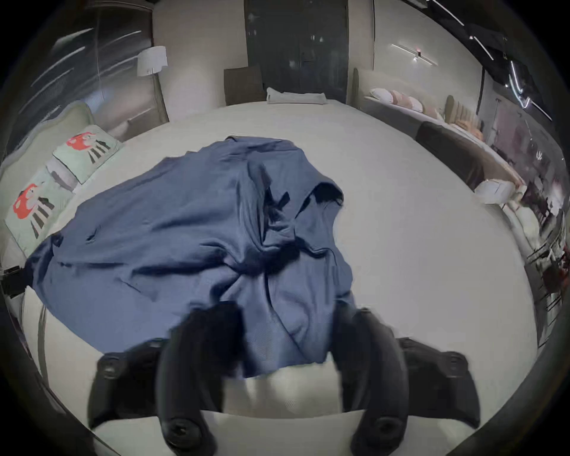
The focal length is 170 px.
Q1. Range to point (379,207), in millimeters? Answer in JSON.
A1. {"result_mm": 178}

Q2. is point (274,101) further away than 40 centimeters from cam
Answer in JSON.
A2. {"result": true}

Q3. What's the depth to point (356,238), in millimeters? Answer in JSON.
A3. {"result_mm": 150}

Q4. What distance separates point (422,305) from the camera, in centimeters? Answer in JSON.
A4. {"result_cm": 10.1}

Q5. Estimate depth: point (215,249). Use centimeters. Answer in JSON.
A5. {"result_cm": 13.1}

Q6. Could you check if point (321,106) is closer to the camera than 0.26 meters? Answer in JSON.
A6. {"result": false}

